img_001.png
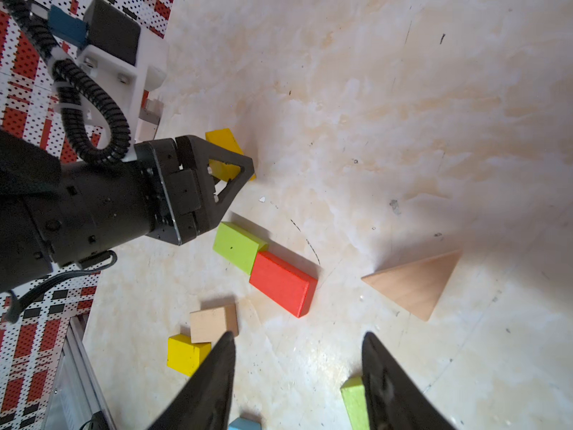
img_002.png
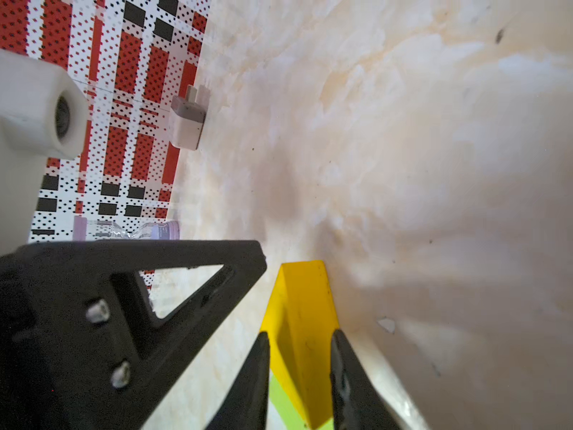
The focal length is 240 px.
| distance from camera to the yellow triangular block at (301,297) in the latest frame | 4.1 inches. |
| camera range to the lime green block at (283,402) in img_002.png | 4.1 inches. |
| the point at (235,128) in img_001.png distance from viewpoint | 11.0 inches. |
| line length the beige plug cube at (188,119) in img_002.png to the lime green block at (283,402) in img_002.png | 9.8 inches. |
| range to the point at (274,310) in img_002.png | 4.2 inches. |
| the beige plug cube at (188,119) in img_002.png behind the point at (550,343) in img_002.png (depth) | 7.5 inches. |
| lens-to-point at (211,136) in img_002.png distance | 9.9 inches. |
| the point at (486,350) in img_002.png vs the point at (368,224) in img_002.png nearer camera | The point at (486,350) in img_002.png. |
